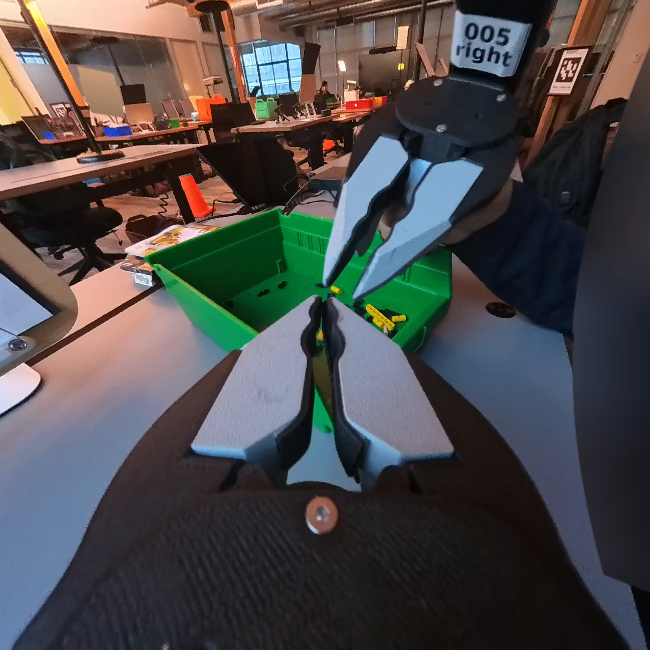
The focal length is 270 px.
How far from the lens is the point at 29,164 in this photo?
165.7 centimetres

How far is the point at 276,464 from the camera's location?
0.231 ft

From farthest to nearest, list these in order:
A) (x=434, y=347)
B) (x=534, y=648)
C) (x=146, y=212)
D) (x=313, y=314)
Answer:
(x=146, y=212)
(x=434, y=347)
(x=313, y=314)
(x=534, y=648)

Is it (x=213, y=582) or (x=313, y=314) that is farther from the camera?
(x=313, y=314)

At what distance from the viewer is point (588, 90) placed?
428.3cm

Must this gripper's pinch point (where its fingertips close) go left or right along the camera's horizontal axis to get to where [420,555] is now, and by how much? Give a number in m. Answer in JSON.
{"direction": "right", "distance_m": 0.016}

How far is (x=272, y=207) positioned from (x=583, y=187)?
867 millimetres

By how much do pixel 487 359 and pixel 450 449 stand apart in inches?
10.92

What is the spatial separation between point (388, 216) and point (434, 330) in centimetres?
18.7

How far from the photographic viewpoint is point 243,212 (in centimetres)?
72.2

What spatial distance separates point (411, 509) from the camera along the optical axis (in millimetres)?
51

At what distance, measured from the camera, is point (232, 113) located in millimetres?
3157

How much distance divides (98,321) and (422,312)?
460 mm

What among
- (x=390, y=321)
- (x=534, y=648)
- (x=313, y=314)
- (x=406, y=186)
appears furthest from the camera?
(x=390, y=321)

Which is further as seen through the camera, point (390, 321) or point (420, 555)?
point (390, 321)

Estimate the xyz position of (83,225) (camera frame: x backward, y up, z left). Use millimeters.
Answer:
(-1767, 646, 1563)

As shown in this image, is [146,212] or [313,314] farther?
[146,212]

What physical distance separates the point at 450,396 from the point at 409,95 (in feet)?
0.63

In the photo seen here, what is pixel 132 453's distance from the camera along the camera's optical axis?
0.06 m

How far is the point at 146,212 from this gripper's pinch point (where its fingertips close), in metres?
4.22

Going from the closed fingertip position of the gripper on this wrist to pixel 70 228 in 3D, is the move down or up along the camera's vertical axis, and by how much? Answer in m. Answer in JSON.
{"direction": "up", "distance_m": 0.590}

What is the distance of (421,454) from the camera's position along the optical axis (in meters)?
0.06

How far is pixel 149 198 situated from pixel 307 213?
4486 mm

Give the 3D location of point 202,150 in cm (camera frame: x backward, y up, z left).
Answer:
(-71.6, 45.9, 32.2)

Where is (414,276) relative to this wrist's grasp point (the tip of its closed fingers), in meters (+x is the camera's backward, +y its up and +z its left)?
(-0.168, 0.042, -0.106)

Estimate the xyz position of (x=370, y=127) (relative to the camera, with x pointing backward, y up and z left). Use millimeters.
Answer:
(-175, 127, -29)

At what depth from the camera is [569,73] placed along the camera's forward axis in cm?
222.3
